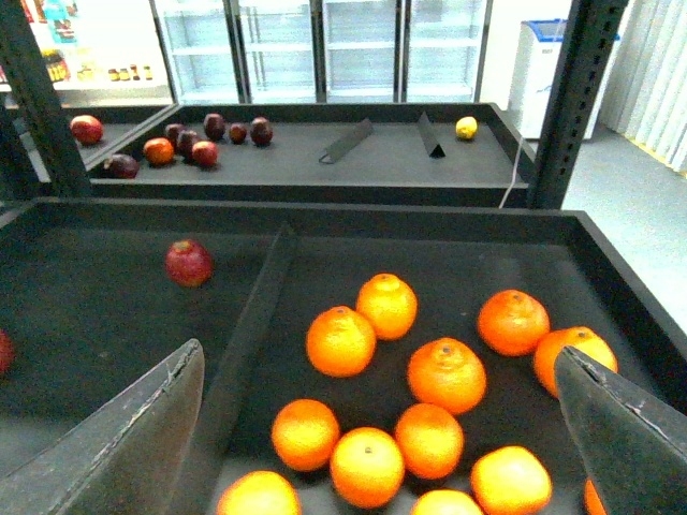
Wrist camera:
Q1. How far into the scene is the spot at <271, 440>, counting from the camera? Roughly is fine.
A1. 52 cm

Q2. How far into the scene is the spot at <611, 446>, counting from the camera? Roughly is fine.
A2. 8 cm

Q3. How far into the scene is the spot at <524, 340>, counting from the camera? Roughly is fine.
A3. 58 cm

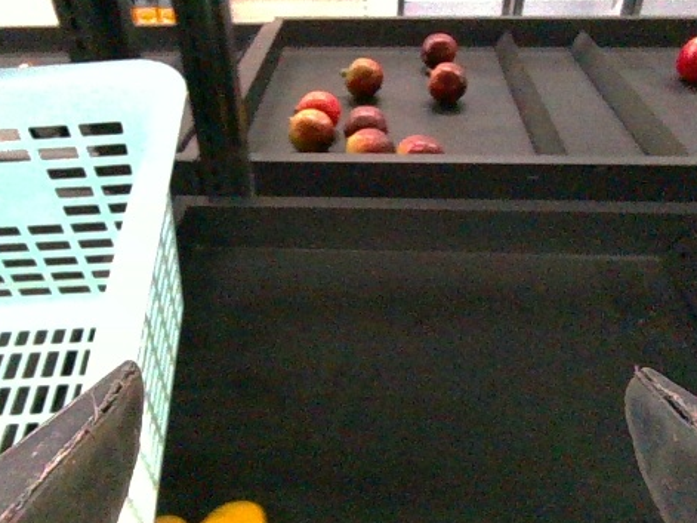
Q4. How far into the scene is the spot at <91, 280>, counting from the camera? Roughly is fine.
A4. 44 cm

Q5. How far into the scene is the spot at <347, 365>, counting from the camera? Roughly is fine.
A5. 63 cm

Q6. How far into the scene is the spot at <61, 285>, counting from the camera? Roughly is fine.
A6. 44 cm

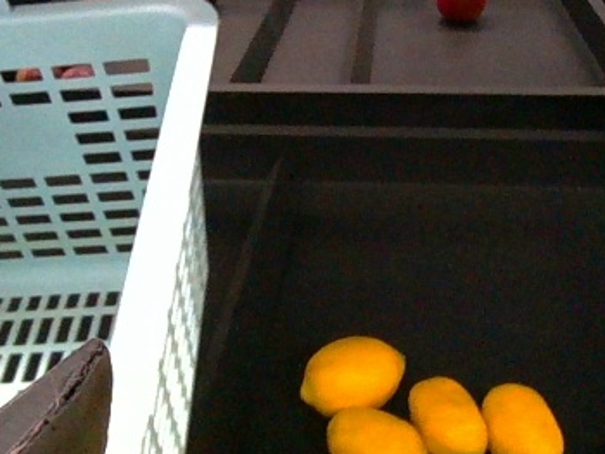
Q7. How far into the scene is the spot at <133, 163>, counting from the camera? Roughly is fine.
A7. 46 cm

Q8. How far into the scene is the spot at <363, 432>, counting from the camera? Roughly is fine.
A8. 54 cm

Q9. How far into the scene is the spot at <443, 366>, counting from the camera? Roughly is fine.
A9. 64 cm

